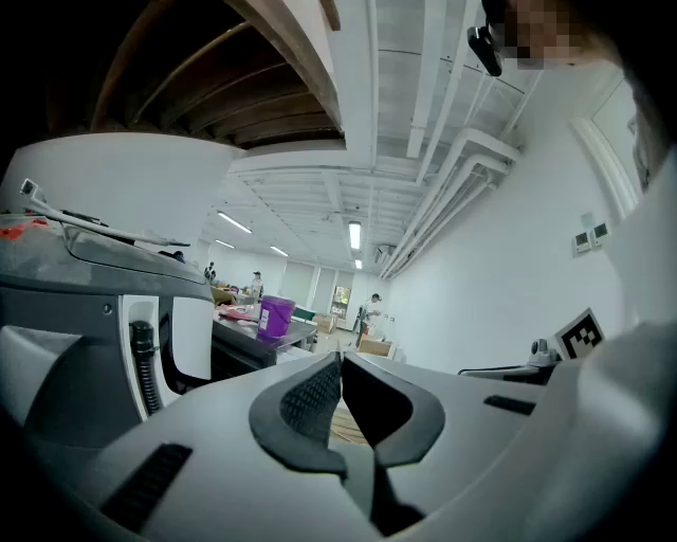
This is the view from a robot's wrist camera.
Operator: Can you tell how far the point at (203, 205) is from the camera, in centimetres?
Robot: 136.3 centimetres
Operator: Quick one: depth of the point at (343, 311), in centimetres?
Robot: 465.3 centimetres
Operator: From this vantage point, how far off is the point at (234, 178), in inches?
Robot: 84.8 inches
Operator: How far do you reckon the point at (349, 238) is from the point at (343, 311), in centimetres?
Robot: 220.9 centimetres
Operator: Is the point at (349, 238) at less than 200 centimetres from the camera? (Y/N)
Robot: N
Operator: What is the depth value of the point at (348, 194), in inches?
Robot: 89.9 inches
